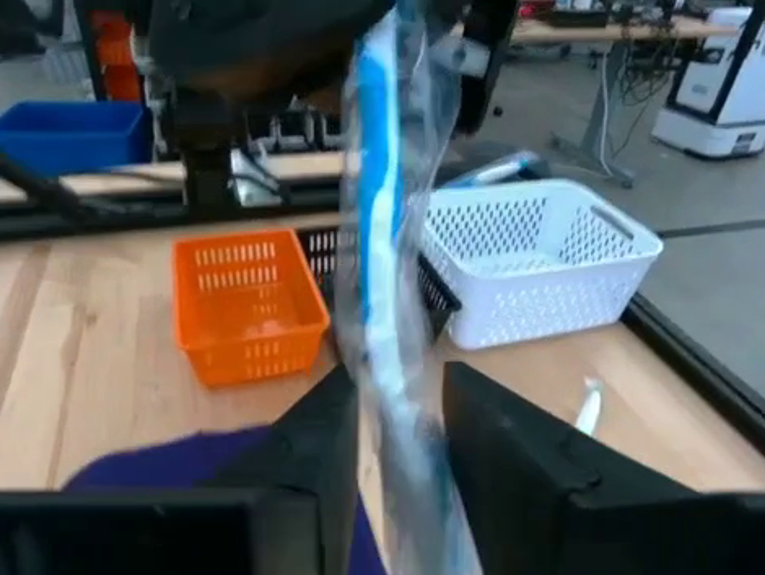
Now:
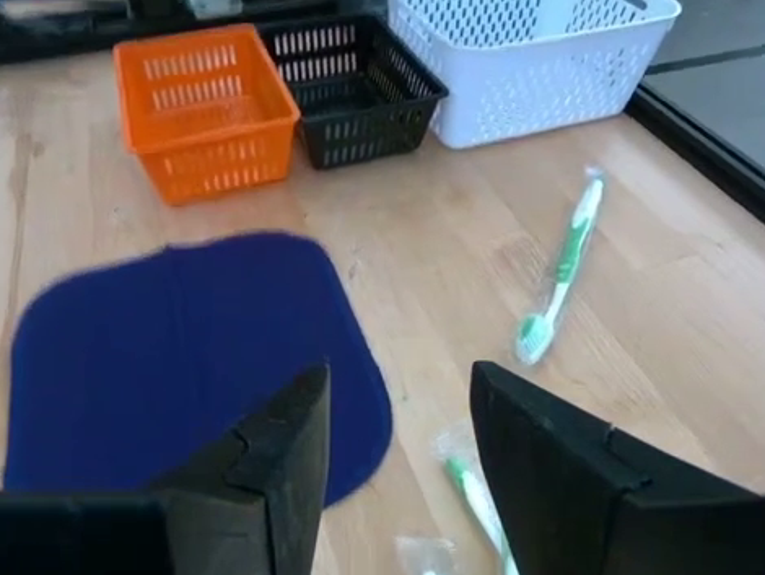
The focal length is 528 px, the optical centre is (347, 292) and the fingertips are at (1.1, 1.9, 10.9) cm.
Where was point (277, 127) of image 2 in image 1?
[309, 333]
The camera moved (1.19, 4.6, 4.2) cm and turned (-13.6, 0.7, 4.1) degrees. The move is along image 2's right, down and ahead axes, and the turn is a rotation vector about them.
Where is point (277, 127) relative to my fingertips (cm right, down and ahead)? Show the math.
Same point in image 1: (309, 333)
Lens distortion: small
Without the rotation = (309, 333) rotated by (13.6, -0.7, -4.1) degrees = (301, 210)
Shift in y = 210 - 127 = 83 px
Pixels from centre = 210 - 292 = -82 px
Depth = (focal length * move down - pixels from centre * move ahead) / shift = (528 * 4.6 - (-82) * 4.2) / 83 = (2428.8 - (-344.4)) / 83 = 2773.2 / 83 = 33.4 cm
Right of the camera = (x - centre x) * depth / focal length = (277 - 347) * 33.4 / 528 = -4.4 cm
Down from the camera = (y - centre y) * depth / focal length = (127 - 292) * 33.4 / 528 = -10.4 cm
From the fingertips = (right, down, depth) - fingertips = (-4.4, -10.4, 33.4) - (1.1, 1.9, 10.9) = (-5.5, -12.3, 22.5) cm
If I closed now, would that point be between the fingertips? no
